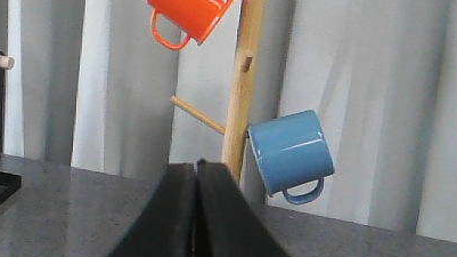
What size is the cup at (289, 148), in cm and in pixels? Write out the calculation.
Real size: about 9.2 cm
Endpoints: (280, 118), (307, 203)
Size in the image = sqrt((307 - 280)^2 + (203 - 118)^2) = 89 px
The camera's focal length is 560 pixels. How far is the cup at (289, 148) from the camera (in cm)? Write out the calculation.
Distance = focal length * real size / size in the image = 560 * 9.2 / 89 = 57.9 cm
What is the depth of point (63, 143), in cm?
79.8
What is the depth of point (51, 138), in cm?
80.2
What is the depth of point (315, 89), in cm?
67.3
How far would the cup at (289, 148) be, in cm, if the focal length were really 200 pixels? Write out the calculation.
Distance = focal length * real size / size in the image = 200 * 9.2 / 89 = 20.7 cm
